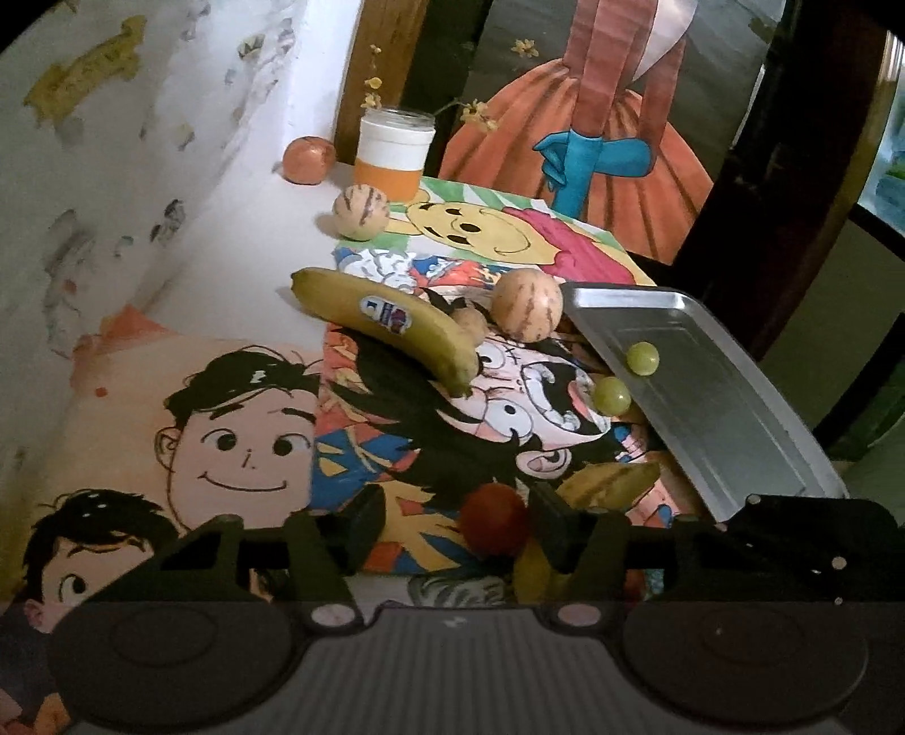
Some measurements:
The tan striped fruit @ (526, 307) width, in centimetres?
4.8 centimetres.

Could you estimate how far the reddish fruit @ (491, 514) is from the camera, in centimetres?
15.6 centimetres.

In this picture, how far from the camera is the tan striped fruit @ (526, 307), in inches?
10.8 inches.

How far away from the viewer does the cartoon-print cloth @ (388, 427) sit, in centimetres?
20.8 centimetres.

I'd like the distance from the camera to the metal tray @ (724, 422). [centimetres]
29.1 centimetres.

